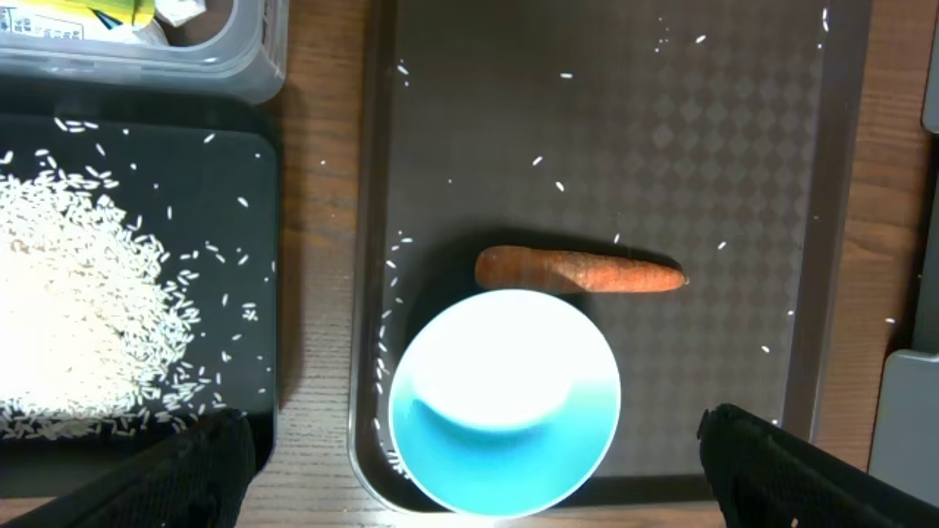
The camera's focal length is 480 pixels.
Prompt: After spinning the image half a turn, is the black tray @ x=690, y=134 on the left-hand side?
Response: yes

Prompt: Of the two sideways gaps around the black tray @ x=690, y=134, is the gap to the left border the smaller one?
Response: no

